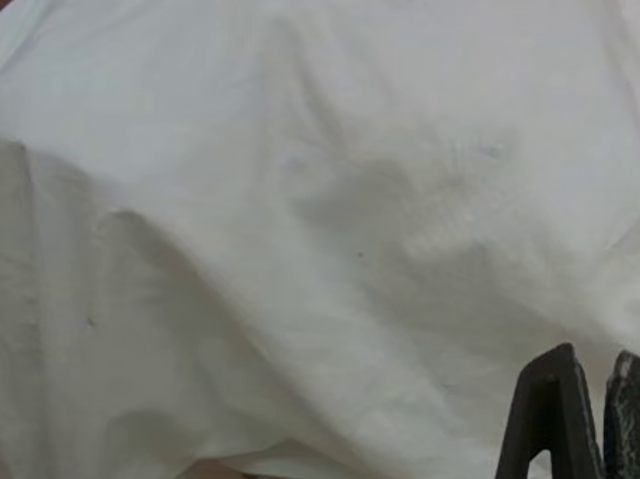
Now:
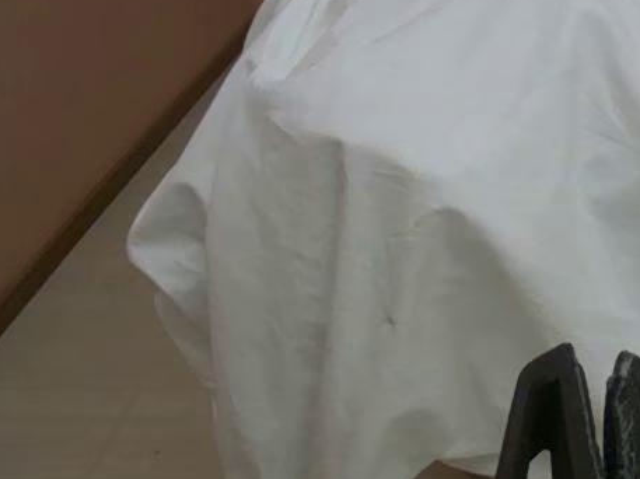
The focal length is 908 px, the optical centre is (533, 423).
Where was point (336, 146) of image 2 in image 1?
[21, 150]
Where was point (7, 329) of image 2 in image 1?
out of view
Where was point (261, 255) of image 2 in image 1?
out of view
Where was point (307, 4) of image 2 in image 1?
[24, 9]
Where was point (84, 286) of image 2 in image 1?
out of view
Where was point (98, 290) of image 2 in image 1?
out of view
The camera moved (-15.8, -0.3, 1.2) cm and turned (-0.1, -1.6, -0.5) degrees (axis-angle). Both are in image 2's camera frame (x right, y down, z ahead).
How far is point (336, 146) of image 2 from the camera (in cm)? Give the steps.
Same point in image 1: (21, 150)
Lens distortion: small
Corrected for the turn = (21, 150) rotated by (0.1, 1.6, 0.5) degrees = (56, 148)
Disparity in x = 56 − 336 = -280 px
Pixels from centre = 56 − 533 = -477 px
Depth = (focal length × move right − pixels from centre × move ahead) ÷ disparity = (908 × (-15.8) − (-477) × 1.2) ÷ (-280) = (-14346.4 − (-572.4)) ÷ (-280) = -13774 ÷ (-280) = 49.2 cm
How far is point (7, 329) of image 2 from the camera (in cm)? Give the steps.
Same point in image 1: out of view, so can't triangulate
Depth ≈ 138.2 cm
